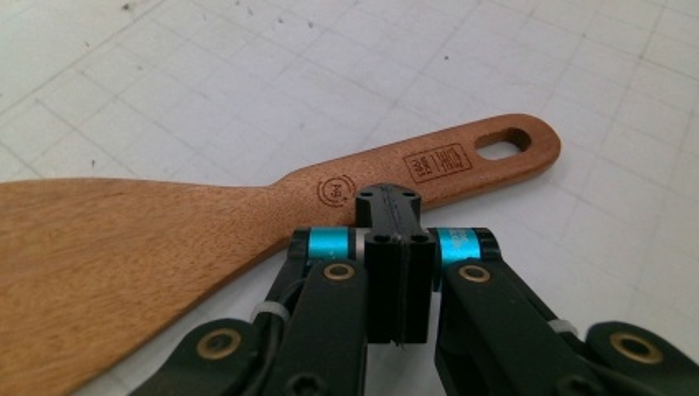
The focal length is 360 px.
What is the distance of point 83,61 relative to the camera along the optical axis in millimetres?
152

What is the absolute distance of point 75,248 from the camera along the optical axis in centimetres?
9.2

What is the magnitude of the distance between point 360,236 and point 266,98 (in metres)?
0.085

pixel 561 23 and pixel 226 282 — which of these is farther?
pixel 561 23

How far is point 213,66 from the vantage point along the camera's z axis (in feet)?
0.490

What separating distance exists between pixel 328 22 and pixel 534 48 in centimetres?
9.0

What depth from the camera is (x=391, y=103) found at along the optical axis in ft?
0.453

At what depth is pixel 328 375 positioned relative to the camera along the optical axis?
0.045 meters

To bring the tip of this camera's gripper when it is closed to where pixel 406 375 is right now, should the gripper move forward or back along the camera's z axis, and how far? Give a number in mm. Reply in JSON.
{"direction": "back", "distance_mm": 19}

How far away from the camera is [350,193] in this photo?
99 mm

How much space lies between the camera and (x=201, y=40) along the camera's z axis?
0.157 m

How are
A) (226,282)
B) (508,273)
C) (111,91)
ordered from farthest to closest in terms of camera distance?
1. (111,91)
2. (226,282)
3. (508,273)

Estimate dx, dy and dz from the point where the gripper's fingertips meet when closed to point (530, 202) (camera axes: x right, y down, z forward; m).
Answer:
(0.050, -0.006, 0.004)

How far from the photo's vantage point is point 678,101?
136 millimetres

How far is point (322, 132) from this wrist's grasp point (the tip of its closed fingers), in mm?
41

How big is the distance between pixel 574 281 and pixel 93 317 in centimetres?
13.0

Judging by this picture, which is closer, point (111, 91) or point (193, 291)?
point (193, 291)

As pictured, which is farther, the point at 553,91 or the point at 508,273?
the point at 553,91

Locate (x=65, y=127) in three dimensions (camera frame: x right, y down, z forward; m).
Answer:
(-0.109, -0.027, 0.136)

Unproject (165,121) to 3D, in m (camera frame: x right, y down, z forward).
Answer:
(-0.070, -0.029, 0.136)

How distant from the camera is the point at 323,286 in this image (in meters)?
0.064

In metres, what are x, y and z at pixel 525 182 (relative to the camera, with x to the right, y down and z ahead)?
(0.060, -0.005, 0.121)

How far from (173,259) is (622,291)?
0.126 meters

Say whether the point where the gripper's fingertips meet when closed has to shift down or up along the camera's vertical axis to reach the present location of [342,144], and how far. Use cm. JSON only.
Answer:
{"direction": "up", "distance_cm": 2.7}

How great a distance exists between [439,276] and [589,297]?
0.058 meters

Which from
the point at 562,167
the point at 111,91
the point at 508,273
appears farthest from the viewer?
the point at 111,91

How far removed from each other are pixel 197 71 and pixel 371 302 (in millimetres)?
125
